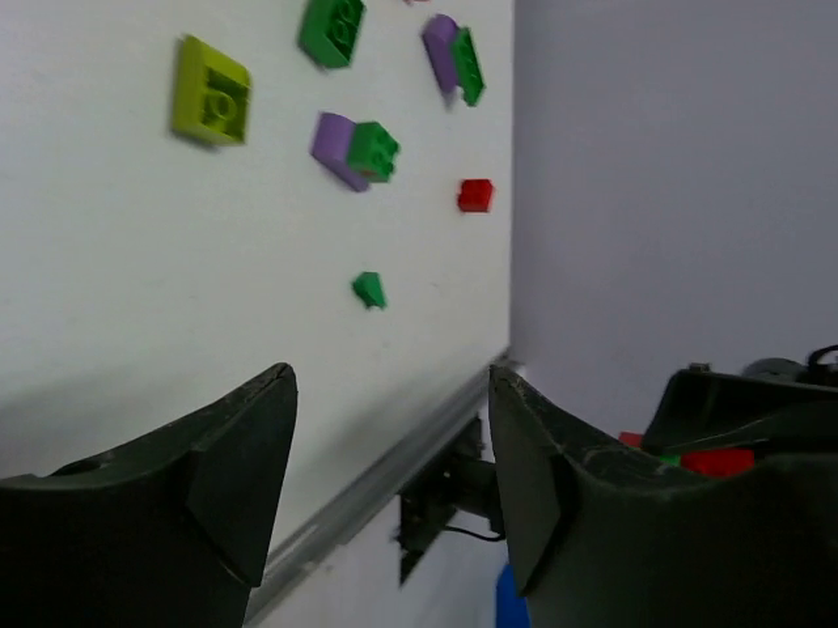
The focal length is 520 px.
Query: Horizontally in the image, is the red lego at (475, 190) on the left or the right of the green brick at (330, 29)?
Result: right
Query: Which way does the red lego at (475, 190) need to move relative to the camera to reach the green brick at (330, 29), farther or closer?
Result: closer
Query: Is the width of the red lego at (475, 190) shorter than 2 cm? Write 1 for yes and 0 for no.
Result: 0
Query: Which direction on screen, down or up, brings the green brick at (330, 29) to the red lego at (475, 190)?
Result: down
